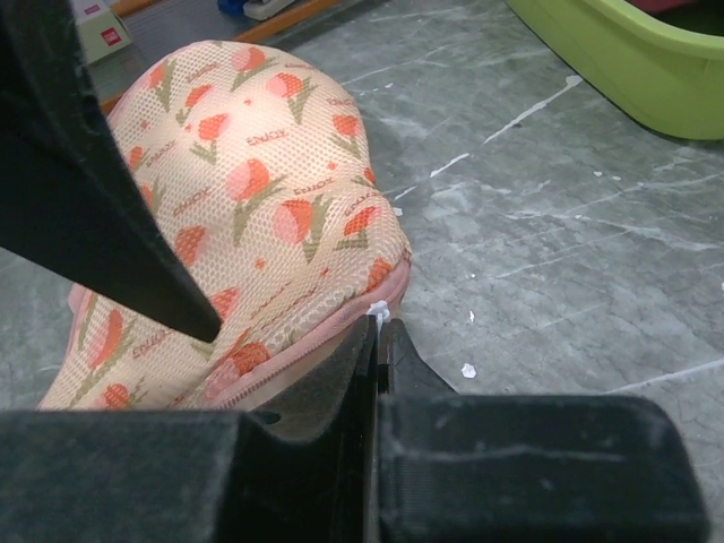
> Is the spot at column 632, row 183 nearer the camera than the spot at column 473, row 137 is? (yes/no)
yes
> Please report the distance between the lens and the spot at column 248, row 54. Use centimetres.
about 27.6 cm
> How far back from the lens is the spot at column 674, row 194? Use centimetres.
about 25.9 cm
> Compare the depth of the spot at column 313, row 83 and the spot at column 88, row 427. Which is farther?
the spot at column 313, row 83
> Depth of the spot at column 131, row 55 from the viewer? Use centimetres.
about 46.7 cm
